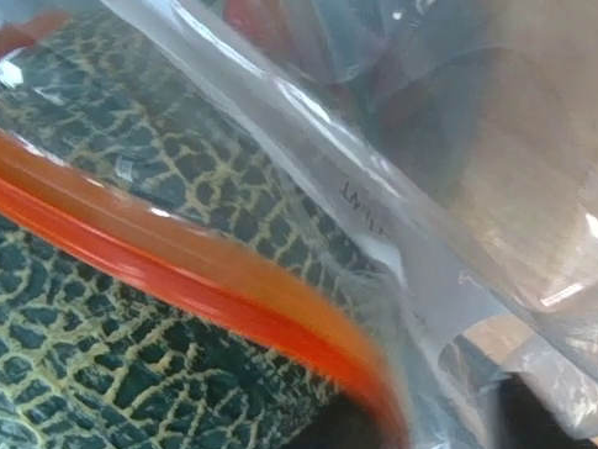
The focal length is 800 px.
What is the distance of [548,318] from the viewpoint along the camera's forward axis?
303mm

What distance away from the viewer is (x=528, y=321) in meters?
0.313

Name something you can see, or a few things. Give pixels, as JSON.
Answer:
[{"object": "zipper", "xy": [122, 231]}]

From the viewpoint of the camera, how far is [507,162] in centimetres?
29.0

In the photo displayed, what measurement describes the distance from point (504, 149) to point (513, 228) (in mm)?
34

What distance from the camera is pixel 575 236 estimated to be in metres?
0.275

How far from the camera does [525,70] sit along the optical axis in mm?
262

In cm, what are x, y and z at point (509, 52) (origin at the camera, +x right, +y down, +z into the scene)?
(7.1, -5.8, 26.5)

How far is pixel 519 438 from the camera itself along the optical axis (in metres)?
0.101

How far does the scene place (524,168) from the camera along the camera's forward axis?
11.15 inches

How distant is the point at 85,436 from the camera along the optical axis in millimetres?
126

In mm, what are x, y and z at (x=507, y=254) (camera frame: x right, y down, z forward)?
(84, 12, 313)
